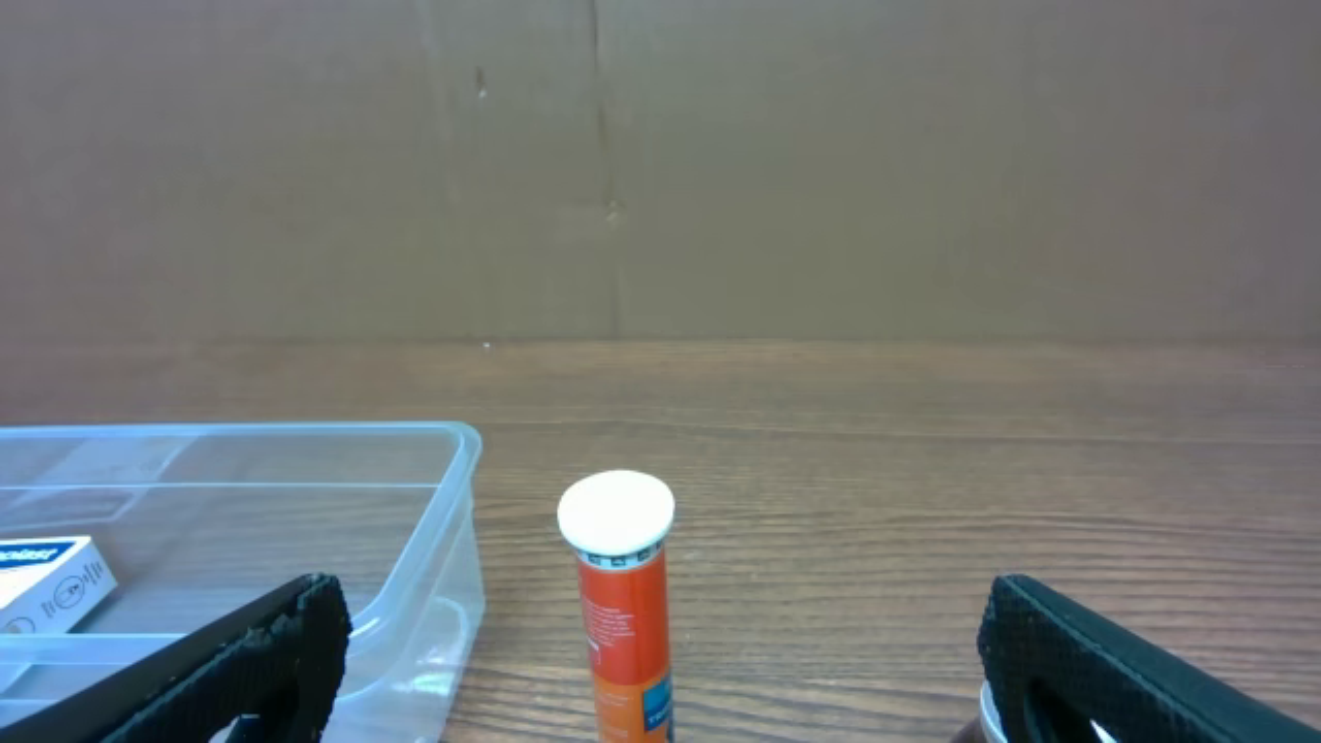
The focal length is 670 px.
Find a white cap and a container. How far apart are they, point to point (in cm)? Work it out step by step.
White cap: pixel (616, 506), depth ≈ 19.8 cm
Container: pixel (221, 508), depth ≈ 35.3 cm
Gap in the image plane ≈ 22.1 cm
Depth gap = 35.3 - 19.8 = 15.5 cm
Distance = sqrt(gap in the image plane^2 + depth gap^2) = sqrt(22.1^2 + 15.5^2) = 27.0 cm
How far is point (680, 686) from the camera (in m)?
0.297
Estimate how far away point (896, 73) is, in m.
0.516
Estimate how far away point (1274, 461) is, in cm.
42.2
